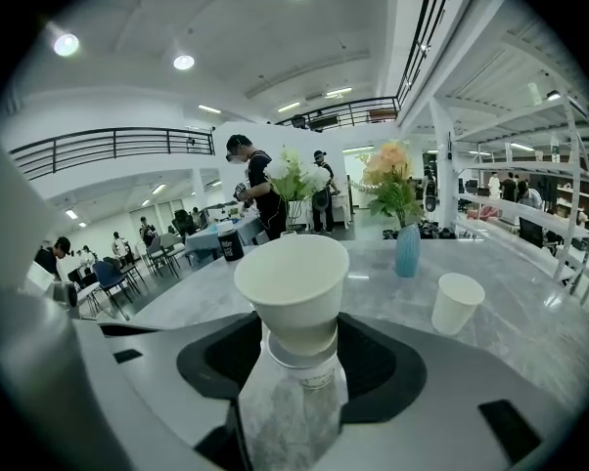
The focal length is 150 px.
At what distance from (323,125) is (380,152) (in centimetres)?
525.3

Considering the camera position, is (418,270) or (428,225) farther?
(428,225)

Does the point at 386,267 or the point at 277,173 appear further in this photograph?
the point at 386,267

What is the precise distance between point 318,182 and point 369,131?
16.237ft

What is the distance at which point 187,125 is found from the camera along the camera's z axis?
3572mm

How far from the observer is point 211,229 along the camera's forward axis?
1.421 m

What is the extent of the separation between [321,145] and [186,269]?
4.131 metres

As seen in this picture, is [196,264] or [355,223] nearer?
[196,264]

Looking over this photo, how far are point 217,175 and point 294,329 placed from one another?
5.552 metres

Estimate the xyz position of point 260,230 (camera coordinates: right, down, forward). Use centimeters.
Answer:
(-38.2, -6.2, 165.5)

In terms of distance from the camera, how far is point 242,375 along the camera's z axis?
0.059m

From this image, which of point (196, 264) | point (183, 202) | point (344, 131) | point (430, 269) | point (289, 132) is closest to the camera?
point (430, 269)

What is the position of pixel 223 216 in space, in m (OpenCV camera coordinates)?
(-1.872, -0.514, 3.700)

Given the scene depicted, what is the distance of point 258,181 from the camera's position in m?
1.176

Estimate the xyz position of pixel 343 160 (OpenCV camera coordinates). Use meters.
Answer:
(1.142, -1.761, 3.167)

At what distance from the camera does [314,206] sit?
3038 mm

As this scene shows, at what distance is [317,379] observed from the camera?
0.107 m

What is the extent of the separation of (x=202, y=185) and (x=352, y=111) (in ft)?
16.997

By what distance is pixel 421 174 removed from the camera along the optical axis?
3672mm

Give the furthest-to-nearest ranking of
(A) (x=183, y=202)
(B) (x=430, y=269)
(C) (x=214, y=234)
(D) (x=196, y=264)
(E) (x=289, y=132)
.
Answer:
(A) (x=183, y=202)
(E) (x=289, y=132)
(D) (x=196, y=264)
(C) (x=214, y=234)
(B) (x=430, y=269)

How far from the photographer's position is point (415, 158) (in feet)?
11.770

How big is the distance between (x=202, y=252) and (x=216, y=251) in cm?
16.7

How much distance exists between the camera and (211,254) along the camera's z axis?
1.654m
